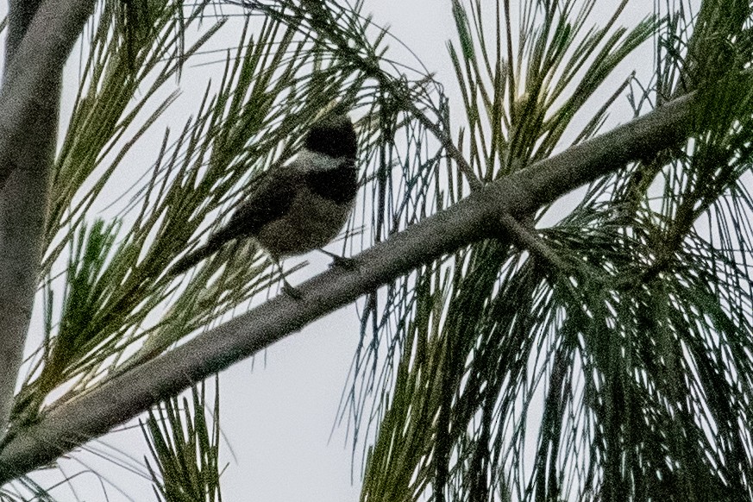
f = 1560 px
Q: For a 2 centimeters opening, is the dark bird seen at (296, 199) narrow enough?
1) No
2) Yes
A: 1)
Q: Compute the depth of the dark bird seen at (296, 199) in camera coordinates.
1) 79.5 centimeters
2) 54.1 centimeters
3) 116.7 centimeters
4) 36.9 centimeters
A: 1)
